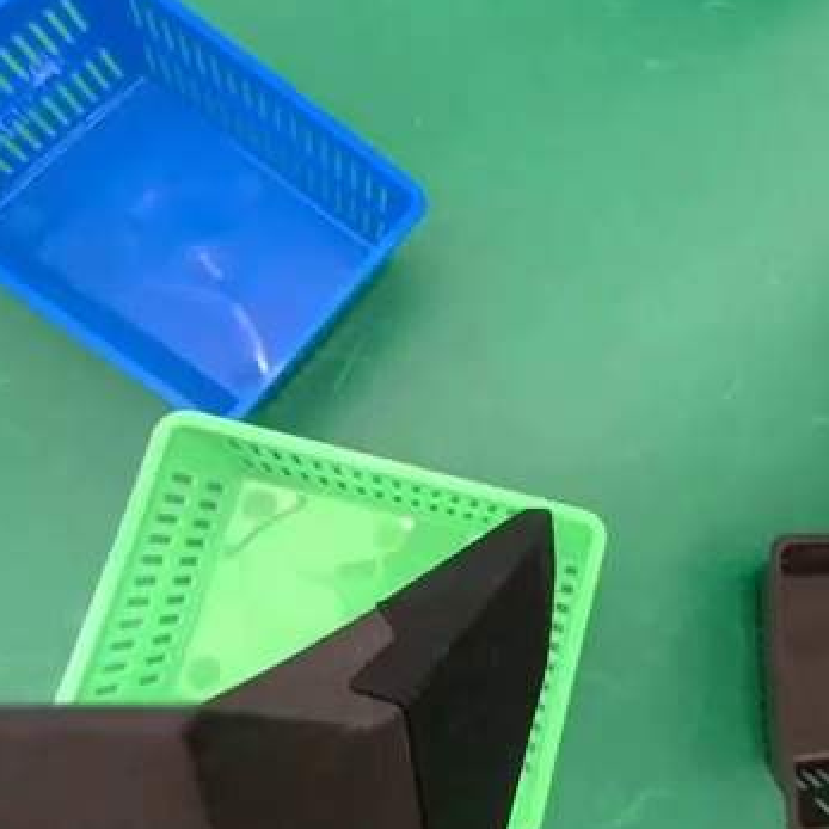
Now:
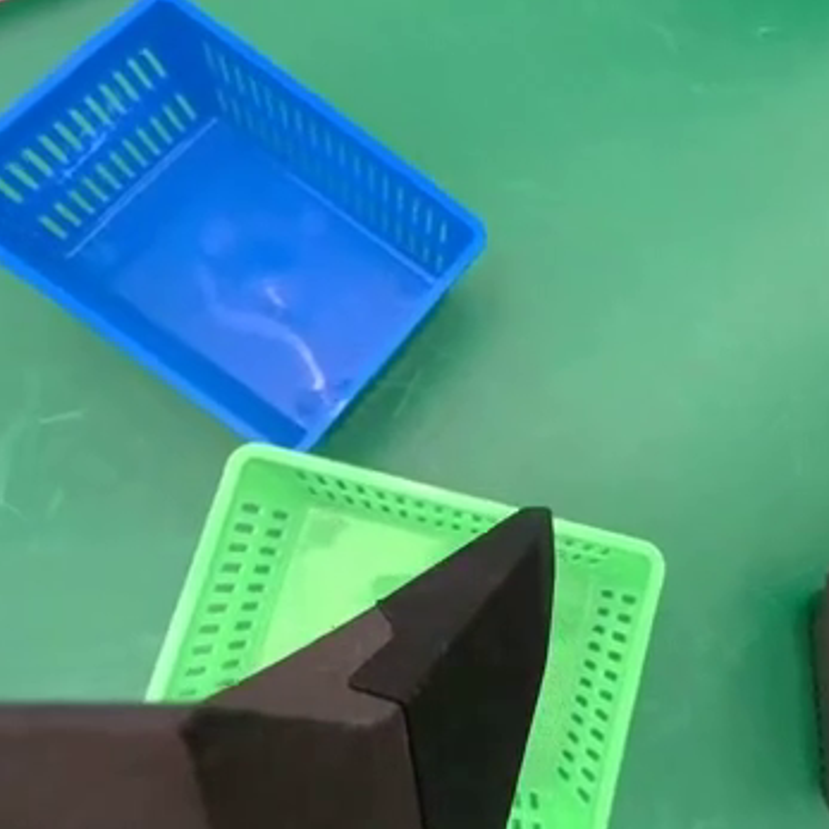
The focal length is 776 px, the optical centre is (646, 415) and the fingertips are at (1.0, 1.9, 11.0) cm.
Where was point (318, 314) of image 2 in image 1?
[255, 281]
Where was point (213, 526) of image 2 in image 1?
[140, 496]
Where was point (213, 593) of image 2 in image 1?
[140, 565]
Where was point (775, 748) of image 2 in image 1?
[718, 719]
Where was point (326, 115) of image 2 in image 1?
[258, 75]
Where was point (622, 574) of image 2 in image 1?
[564, 545]
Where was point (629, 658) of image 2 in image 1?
[570, 629]
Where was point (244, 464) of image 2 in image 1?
[173, 432]
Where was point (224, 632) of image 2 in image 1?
[154, 607]
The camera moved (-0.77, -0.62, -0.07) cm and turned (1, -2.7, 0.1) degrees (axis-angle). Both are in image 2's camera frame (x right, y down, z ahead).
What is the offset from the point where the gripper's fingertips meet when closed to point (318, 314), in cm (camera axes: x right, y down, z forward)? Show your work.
Same point in image 1: (255, 281)
Lens distortion: small, but there's too little parallax to triangulate reliably
Depth by eye ~ 32.4 cm
Right of the camera = (x - centre x) * depth / focal length = (318 - 646) * 32.4 / 776 = -13.7 cm
Down from the camera = (y - centre y) * depth / focal length = (314 - 415) * 32.4 / 776 = -4.2 cm
Offset = (right, down, depth) - fingertips = (-13.7, -4.2, 32.4) - (1.0, 1.9, 11.0) = (-14.7, -6.1, 21.4) cm
Between the fingers? no
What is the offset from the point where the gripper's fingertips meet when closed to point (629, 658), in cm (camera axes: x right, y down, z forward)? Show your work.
Same point in image 1: (570, 629)
Lens distortion: small
With the camera's turn undone = (570, 629) rotated by (-1, 2.7, -0.1) degrees = (607, 643)
Parallax in x = 607 - 629 = -22 px
Pixels from centre = 607 - 646 = -39 px
Depth = (focal length * move right - pixels from centre * move ahead) / parallax = (776 * (-0.77) - (-39) * (-0.07)) / (-22) = (-597.52 - 2.73) / (-22) = -600.25 / (-22) = 27.3 cm
Right of the camera = (x - centre x) * depth / focal length = (629 - 646) * 27.3 / 776 = -0.6 cm
Down from the camera = (y - centre y) * depth / focal length = (658 - 415) * 27.3 / 776 = 8.5 cm
Offset = (right, down, depth) - fingertips = (-0.6, 8.5, 27.3) - (1.0, 1.9, 11.0) = (-1.6, 6.6, 16.3) cm
Between the fingers? no
